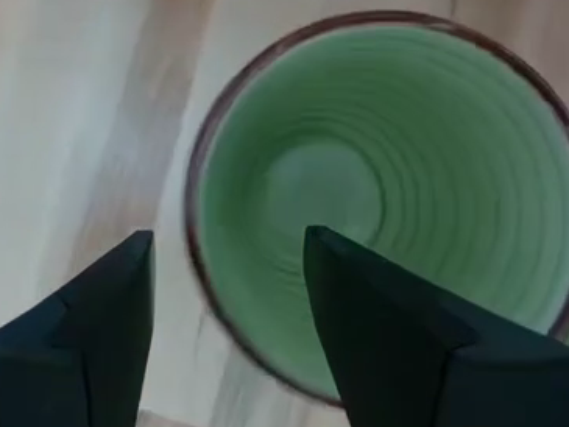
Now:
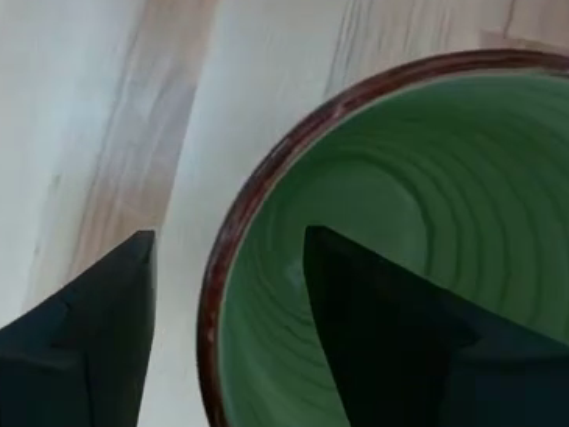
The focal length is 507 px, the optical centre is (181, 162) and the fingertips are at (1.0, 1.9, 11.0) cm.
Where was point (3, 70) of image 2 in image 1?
[32, 66]
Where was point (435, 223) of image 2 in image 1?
[387, 195]
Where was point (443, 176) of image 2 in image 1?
[392, 150]
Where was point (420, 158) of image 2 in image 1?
[373, 134]
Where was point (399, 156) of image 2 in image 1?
[357, 131]
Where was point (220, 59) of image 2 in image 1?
[213, 57]
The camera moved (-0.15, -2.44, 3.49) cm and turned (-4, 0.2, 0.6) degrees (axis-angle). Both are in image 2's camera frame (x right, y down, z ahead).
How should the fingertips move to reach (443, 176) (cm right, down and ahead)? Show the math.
Same point in image 1: (392, 150)
Lens distortion: small
With the camera's turn undone = (392, 150) rotated by (4, -0.2, -0.6) degrees = (390, 112)
Disparity in y = 112 - 176 = -64 px
Pixels from centre = 112 - 162 = -50 px
Depth = (focal length · move down - pixels from centre · move ahead) / disparity = (507 · (-2.44) - (-50) · 3.49) / (-64) = (-1237.08 - (-174.5)) / (-64) = -1062.58 / (-64) = 16.6 cm
Right of the camera = (x - centre x) · depth / focal length = (443 - 181) · 16.6 / 507 = 8.6 cm
Down from the camera = (y - centre y) · depth / focal length = (176 - 162) · 16.6 / 507 = 0.5 cm
From the fingertips = (right, down, depth) - fingertips = (8.6, 0.5, 16.6) - (1.0, 1.9, 11.0) = (7.6, -1.4, 5.6) cm
Between the fingers? no
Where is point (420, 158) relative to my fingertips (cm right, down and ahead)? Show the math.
Same point in image 1: (373, 134)
Lens distortion: small
With the camera's turn undone = (373, 134) rotated by (4, -0.2, -0.6) degrees = (372, 96)
Disparity in y = 96 - 158 = -62 px
Pixels from centre = 96 - 162 = -66 px
Depth = (focal length · move down - pixels from centre · move ahead) / disparity = (507 · (-2.44) - (-66) · 3.49) / (-62) = (-1237.08 - (-230.34)) / (-62) = -1006.74 / (-62) = 16.2 cm
Right of the camera = (x - centre x) · depth / focal length = (420 - 181) · 16.2 / 507 = 7.6 cm
Down from the camera = (y - centre y) · depth / focal length = (158 - 162) · 16.2 / 507 = -0.1 cm
From the fingertips = (right, down, depth) - fingertips = (7.6, -0.1, 16.2) - (1.0, 1.9, 11.0) = (6.6, -2.0, 5.2) cm
Between the fingers? no
